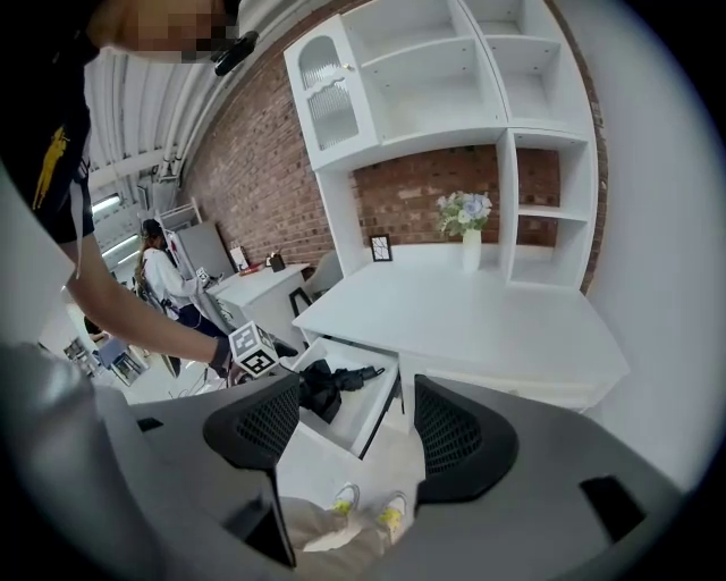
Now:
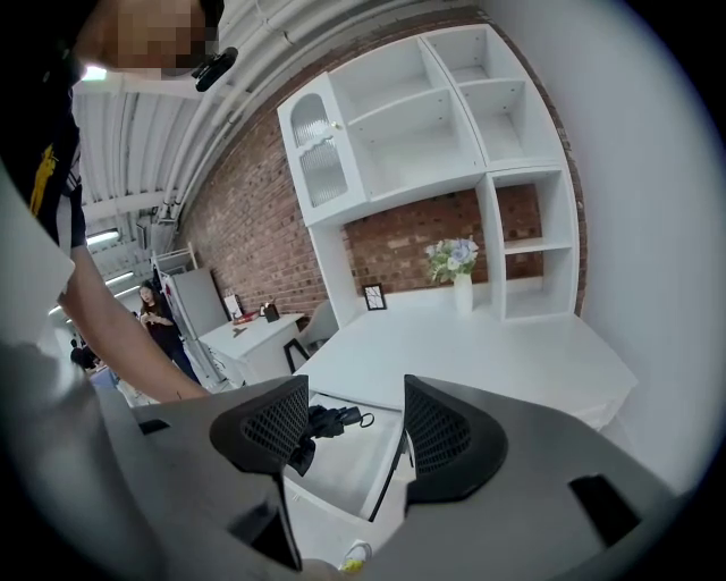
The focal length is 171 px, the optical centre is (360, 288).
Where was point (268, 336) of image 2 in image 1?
[273, 285]
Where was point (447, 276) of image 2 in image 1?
[457, 230]
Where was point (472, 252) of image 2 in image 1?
[485, 208]
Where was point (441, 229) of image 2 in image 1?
[456, 183]
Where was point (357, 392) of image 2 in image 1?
[358, 334]
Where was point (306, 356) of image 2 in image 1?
[309, 303]
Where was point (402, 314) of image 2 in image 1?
[407, 268]
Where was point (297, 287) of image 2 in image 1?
[303, 237]
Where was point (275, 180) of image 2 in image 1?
[280, 126]
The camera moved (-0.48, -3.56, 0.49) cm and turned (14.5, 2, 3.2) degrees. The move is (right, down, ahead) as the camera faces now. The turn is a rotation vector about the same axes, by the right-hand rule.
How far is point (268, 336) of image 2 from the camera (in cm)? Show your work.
Same point in image 1: (273, 285)
Lens distortion: too large to triangulate
Estimated depth ≈ 100.9 cm
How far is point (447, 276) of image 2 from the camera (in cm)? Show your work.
Same point in image 1: (457, 230)
Lens distortion: too large to triangulate
Estimated depth ≈ 58.8 cm
